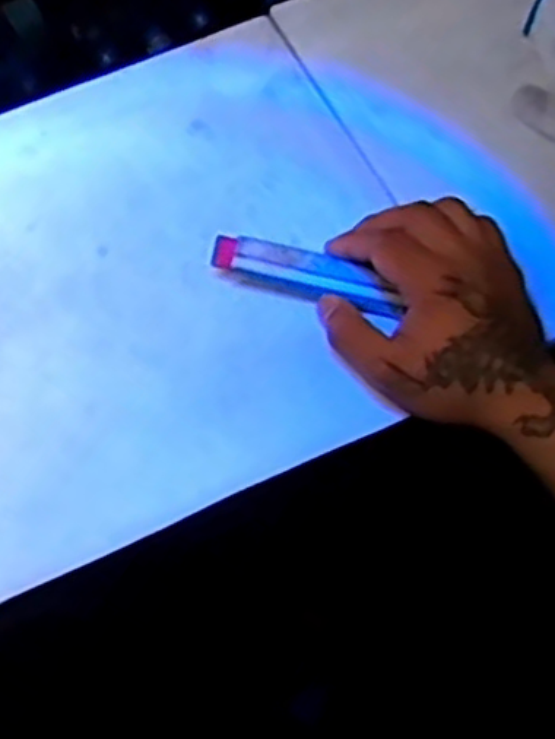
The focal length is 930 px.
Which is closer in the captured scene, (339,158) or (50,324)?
(50,324)

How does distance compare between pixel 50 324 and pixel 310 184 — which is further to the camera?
pixel 310 184

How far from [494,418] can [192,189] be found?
0.232 metres

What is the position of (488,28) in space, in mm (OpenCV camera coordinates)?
(140, -229, 664)

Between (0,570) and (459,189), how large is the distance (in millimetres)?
370

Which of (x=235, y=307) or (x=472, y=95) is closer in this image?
(x=235, y=307)

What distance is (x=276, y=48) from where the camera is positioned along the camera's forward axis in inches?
25.42

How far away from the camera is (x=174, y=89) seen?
24.40 inches

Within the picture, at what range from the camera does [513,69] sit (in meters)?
0.660

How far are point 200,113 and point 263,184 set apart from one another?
68 millimetres

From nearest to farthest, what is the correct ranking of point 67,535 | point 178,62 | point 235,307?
point 67,535
point 235,307
point 178,62

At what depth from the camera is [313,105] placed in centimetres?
63.6

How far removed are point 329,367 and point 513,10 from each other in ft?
0.963

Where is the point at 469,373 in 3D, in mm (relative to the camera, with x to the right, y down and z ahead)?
(102, 2, 524)

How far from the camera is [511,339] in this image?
1.745 feet

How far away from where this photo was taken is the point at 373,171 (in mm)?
627

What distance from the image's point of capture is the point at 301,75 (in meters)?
0.645

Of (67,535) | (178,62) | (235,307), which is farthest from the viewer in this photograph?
(178,62)

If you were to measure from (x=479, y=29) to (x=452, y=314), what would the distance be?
249 millimetres

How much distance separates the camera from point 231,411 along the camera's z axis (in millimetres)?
550

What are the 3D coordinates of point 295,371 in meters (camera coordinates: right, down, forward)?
(0.010, 0.002, 0.565)

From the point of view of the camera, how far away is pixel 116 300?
56.3 cm

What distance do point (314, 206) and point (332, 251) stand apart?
41 millimetres
